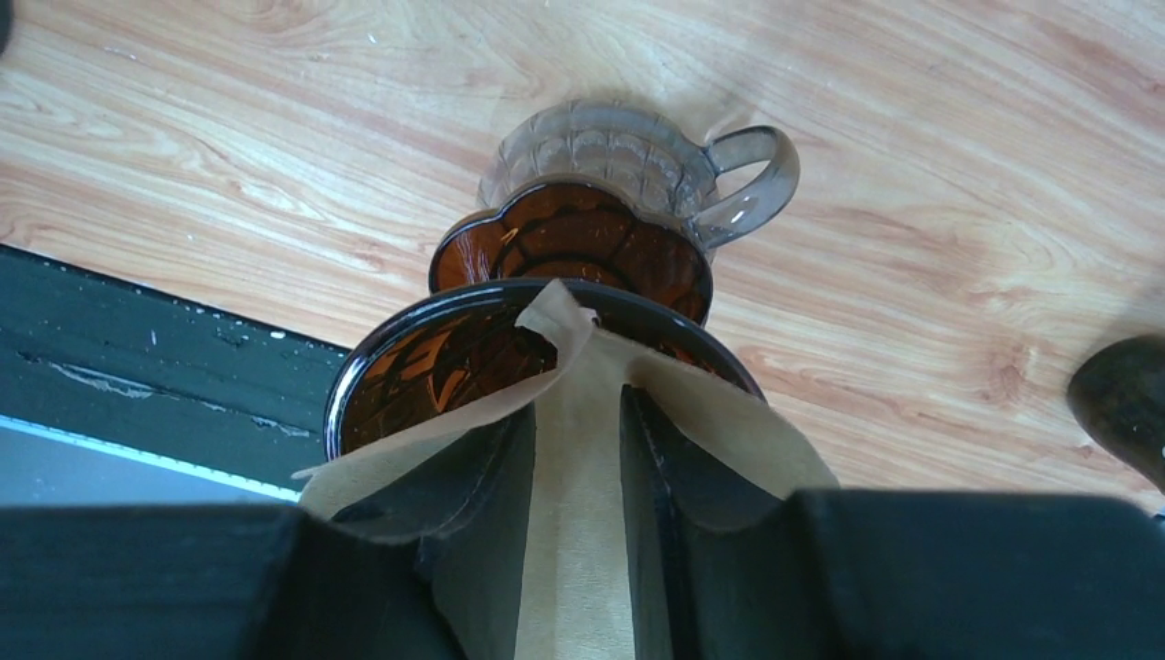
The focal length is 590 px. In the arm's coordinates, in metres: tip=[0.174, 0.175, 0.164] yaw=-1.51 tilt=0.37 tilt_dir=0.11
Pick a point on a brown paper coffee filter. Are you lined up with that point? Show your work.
Brown paper coffee filter: pixel (592, 550)
Where the gripper would land: (553, 398)
Error right in the picture ≈ 0.010 m
Error up in the picture ≈ -0.027 m
Picture right, in the arm's axes = (cos(yaw), sin(yaw)) = (cos(-1.51), sin(-1.51)) = (0.061, -0.998)
Picture up, in the arm's axes = (-sin(yaw), cos(yaw)) = (0.998, 0.061)
Move = error right × picture right + error up × picture up = 0.010 × (0.061, -0.998) + (-0.027) × (0.998, 0.061) = (-0.026, -0.012) m
Target = tip + move = (0.174, 0.175) + (-0.026, -0.012) = (0.148, 0.163) m
Length of the move = √((-0.026)² + (-0.012)²) = 0.029 m
Lined up (within 0.02 m)? 0.029 ≥ 0.02, so no
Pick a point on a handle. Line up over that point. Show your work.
Handle: pixel (750, 206)
Where the gripper would land: (553, 398)
Error right in the picture ≈ 0.062 m
Error up in the picture ≈ 0.028 m
Picture right, in the arm's axes = (cos(yaw), sin(yaw)) = (cos(-1.51), sin(-1.51)) = (0.061, -0.998)
Picture up, in the arm's axes = (-sin(yaw), cos(yaw)) = (0.998, 0.061)
Move = error right × picture right + error up × picture up = 0.062 × (0.061, -0.998) + 0.028 × (0.998, 0.061) = (0.032, -0.060) m
Target = tip + move = (0.174, 0.175) + (0.032, -0.060) = (0.206, 0.115) m
Length of the move = √(0.032² + (-0.060)²) = 0.068 m
Already lined up (within 0.02 m)? 0.068 ≥ 0.02, so no
